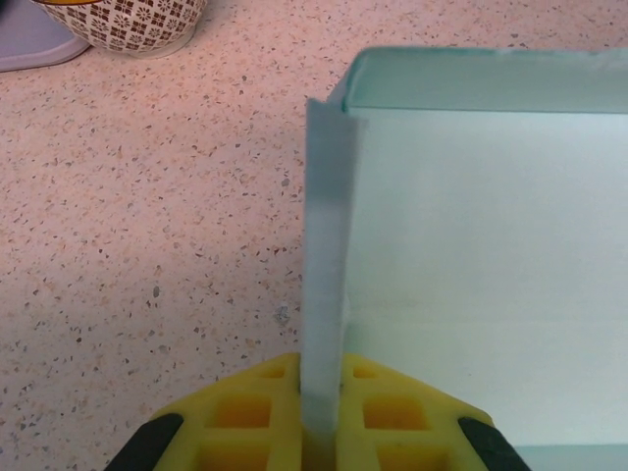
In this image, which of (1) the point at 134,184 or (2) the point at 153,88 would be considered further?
(2) the point at 153,88

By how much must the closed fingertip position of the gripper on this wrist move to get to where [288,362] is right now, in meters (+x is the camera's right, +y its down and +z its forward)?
(-0.007, -0.006, -0.009)

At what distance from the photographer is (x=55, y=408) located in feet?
0.549

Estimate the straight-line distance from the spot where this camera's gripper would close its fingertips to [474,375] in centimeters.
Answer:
4.4

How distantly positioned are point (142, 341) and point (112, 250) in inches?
2.10

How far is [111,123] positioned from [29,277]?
0.334ft

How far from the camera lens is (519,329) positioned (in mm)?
99

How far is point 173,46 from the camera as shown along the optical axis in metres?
0.247

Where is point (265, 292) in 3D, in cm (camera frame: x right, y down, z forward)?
(-2.3, 2.7, 18.1)

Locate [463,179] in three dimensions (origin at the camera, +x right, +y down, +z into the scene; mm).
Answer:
(34, -13, 88)

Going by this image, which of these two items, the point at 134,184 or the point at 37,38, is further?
the point at 37,38

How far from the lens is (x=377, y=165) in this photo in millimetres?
87

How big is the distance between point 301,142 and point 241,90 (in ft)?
0.188

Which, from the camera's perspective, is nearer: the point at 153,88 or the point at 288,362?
the point at 288,362

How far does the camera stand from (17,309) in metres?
0.189

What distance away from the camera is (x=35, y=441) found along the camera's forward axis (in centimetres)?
16.3

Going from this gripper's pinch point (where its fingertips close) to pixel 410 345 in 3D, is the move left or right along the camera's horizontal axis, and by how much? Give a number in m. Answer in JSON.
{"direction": "right", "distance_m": 0.024}

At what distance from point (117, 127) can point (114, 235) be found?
7.5 cm

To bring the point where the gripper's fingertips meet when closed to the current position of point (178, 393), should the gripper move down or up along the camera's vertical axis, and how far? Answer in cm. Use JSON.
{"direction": "down", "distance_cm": 3.5}

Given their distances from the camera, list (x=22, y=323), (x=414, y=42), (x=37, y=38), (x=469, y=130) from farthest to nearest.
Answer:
(x=37, y=38) → (x=414, y=42) → (x=22, y=323) → (x=469, y=130)

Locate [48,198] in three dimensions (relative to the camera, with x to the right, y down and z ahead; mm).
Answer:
(-152, -21, 216)

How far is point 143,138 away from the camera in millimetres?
228

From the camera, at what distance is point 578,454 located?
11.4 centimetres

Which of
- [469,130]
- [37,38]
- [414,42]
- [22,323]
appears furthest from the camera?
[37,38]

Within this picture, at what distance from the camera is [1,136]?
23.9 cm

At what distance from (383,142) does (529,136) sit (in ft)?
0.107

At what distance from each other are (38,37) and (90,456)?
0.889ft
